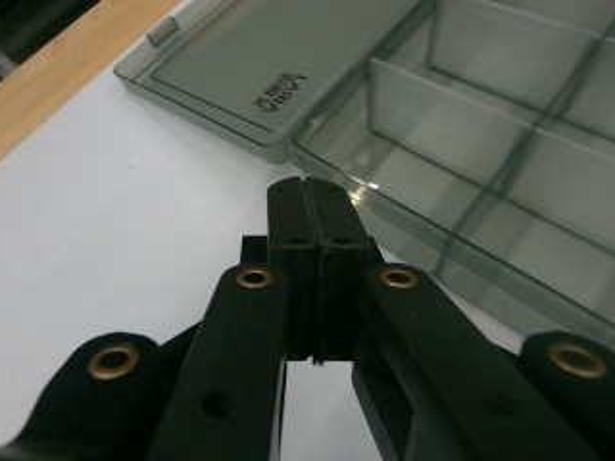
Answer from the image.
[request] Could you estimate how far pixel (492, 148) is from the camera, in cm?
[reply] 15.8
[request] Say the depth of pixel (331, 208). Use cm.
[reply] 10.0
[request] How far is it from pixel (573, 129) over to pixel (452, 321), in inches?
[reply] 6.2
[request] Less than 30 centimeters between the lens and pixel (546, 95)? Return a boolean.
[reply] true
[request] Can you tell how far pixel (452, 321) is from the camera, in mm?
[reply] 68
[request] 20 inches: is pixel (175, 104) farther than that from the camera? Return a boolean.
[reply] false
